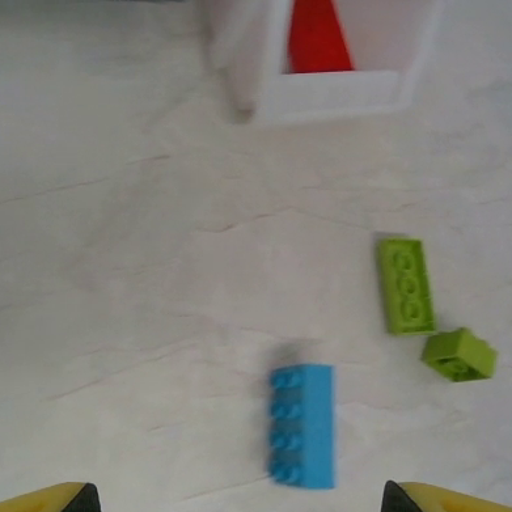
Sweeping your eyes across from the right edge, would the lime green brick @ <456, 354> be seen after or before the midpoint?
a) after b) before
b
Which way in the image would the lime green brick @ <456, 354> need to slide to cover the blue lego @ <301, 439>, left or right?
a) left b) right
a
If paint floods the photo upward from the bottom, does the blue lego @ <301, 439> stay clear of it longer than the lime green brick @ <456, 354>?
a) no b) yes
a
